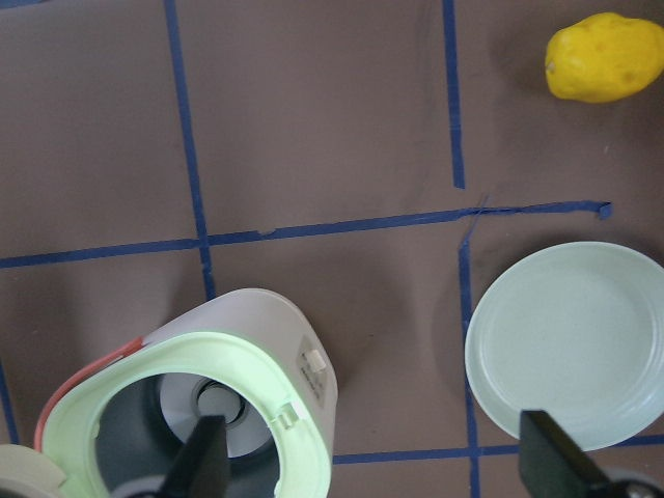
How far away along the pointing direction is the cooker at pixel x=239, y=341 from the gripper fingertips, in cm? 14.0cm or so.
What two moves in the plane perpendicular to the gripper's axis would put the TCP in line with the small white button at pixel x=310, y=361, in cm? Shift 3.1cm left and 5.4cm down.
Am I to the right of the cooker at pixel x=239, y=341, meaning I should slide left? yes
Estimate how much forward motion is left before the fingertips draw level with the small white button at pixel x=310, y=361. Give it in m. Around 0.212m to go.
